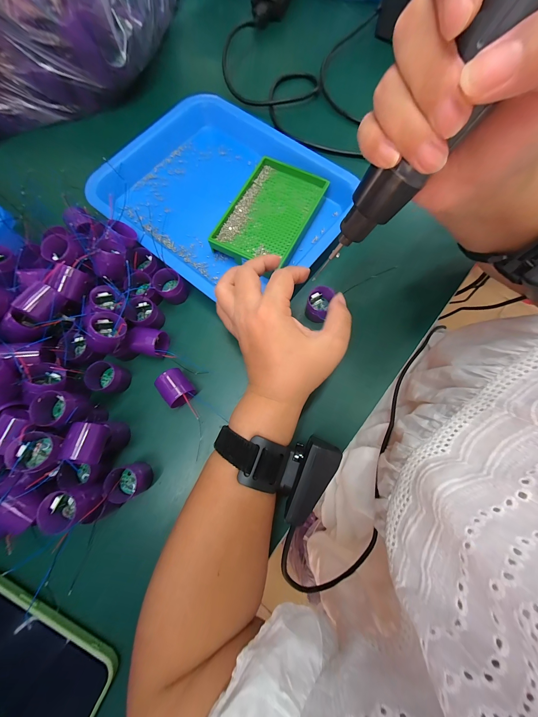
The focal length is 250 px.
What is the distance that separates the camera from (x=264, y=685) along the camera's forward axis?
0.121 m

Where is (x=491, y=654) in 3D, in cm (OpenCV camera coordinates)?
(10.2, 13.6, 11.4)

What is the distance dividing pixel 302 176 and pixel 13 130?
426mm

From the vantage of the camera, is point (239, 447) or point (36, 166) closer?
point (239, 447)

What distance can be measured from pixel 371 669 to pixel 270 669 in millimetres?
62

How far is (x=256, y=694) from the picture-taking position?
0.392 ft

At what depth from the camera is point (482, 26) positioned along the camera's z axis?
0.097 metres

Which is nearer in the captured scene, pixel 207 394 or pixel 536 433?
pixel 536 433

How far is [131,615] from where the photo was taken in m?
0.238

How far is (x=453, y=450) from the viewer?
188mm

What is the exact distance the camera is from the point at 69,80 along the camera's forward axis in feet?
1.078

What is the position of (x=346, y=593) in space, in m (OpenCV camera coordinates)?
(0.070, 0.213, 0.226)

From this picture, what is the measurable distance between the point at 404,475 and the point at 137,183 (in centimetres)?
44.9

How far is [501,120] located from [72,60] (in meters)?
0.487

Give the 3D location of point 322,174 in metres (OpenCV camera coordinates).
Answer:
(0.066, -0.225, 0.306)

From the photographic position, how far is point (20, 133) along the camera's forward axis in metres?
0.365

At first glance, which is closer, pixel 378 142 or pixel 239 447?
pixel 378 142

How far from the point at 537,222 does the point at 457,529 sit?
8.47 inches

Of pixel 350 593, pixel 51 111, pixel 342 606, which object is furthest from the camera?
pixel 51 111

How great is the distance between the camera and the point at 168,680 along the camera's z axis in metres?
0.144

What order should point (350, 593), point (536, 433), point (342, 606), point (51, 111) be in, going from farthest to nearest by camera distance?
point (51, 111) → point (350, 593) → point (342, 606) → point (536, 433)

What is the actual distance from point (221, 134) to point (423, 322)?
0.363 m

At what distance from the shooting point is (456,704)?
10.0cm
